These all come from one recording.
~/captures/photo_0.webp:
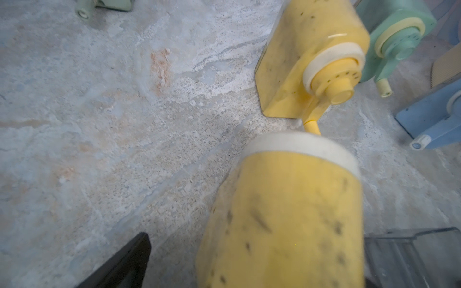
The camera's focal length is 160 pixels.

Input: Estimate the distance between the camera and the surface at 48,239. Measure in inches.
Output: 3.7
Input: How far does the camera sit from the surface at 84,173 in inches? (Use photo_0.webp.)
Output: 4.3
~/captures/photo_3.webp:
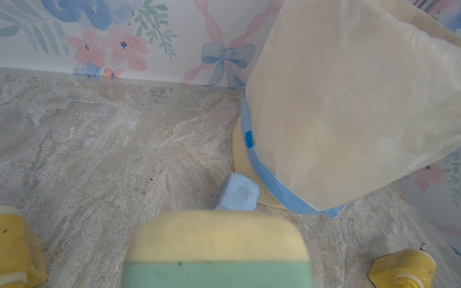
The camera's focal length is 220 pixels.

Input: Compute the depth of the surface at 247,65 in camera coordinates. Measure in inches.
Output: 23.4
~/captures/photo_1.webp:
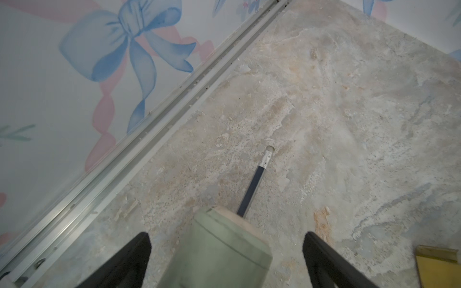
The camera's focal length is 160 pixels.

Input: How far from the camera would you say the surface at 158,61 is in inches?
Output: 8.6
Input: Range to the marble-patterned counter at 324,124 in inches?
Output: 8.6
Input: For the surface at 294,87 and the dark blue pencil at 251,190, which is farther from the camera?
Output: surface at 294,87
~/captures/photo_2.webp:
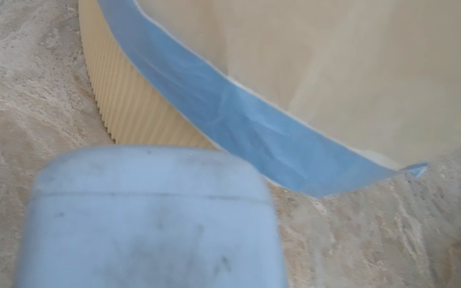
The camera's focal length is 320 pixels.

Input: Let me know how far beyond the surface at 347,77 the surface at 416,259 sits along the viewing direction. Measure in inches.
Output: 6.1
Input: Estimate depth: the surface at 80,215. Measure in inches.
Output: 2.2
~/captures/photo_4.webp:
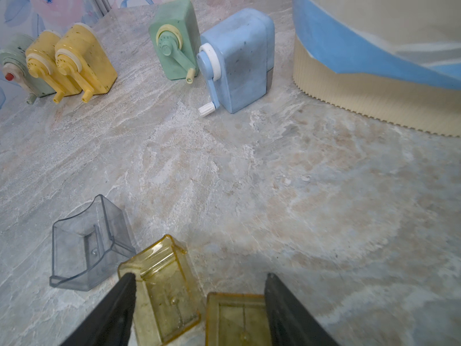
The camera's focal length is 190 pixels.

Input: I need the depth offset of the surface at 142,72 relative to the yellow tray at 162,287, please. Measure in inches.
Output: 7.2
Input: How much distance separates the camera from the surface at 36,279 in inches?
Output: 6.7
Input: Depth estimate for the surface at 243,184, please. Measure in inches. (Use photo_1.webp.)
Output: 7.2
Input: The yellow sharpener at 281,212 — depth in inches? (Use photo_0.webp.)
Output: 1.8
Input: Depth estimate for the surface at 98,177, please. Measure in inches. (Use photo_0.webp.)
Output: 4.4
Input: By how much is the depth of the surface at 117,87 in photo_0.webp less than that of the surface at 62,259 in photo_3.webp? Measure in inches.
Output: 4.0
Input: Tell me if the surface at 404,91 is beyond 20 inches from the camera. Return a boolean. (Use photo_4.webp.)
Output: false
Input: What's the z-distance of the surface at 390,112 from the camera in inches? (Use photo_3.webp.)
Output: 8.4
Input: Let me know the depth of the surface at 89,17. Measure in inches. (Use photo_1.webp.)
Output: 5.4
